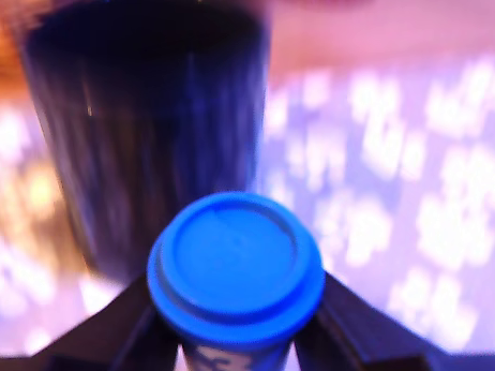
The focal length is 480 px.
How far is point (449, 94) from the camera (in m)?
0.291
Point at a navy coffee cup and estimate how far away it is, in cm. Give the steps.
Pixel: (237, 273)
Endpoints: (174, 328), (319, 253)
Size in the image = √((319 − 174)² + (328 − 253)²) = 163 px
True size ≈ 3.2 cm
Distance = focal length × true size / size in the image = 480 × 3.2 / 163 = 9.4 cm
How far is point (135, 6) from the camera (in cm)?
19.0
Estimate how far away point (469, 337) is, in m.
0.177
